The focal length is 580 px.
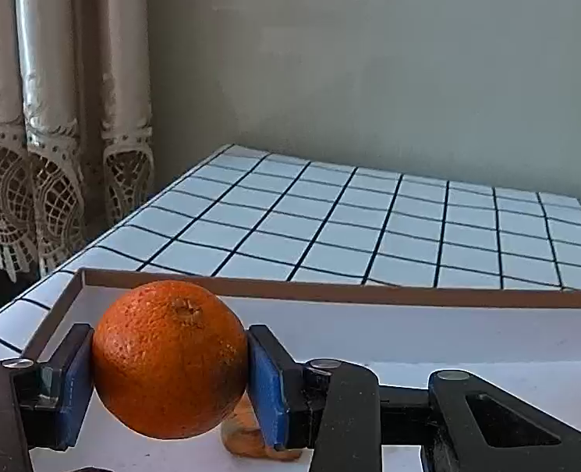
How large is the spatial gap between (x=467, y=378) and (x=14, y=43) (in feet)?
1.813

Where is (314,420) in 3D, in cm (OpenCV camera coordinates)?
(0.5, 3.3, 10.3)

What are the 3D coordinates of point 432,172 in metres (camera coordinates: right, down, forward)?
(0.150, -0.063, 0.598)

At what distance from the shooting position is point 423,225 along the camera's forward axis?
47.3 cm

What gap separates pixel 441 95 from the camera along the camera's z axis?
1.858 ft

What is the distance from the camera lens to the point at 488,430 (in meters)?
0.093

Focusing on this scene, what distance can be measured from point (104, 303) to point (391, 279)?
7.71 inches

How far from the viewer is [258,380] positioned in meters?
0.125

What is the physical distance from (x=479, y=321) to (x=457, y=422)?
21.7cm

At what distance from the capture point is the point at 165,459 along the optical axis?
23.0cm

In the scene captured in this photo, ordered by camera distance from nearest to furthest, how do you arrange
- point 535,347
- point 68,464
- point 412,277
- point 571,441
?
point 571,441 < point 68,464 < point 535,347 < point 412,277

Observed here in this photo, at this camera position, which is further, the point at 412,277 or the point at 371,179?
the point at 371,179

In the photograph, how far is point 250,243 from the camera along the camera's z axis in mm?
426

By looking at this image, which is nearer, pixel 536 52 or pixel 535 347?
pixel 535 347

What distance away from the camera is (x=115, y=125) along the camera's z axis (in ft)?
1.927

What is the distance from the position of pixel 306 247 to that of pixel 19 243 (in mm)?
352

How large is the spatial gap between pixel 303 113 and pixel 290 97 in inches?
0.88

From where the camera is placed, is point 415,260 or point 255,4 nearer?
point 415,260

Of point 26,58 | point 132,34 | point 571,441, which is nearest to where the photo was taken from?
point 571,441

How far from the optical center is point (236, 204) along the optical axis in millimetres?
490

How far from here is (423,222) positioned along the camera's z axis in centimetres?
47.8

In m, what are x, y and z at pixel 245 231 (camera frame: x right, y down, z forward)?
(-0.034, -0.003, 0.444)

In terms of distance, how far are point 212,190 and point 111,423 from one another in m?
0.295
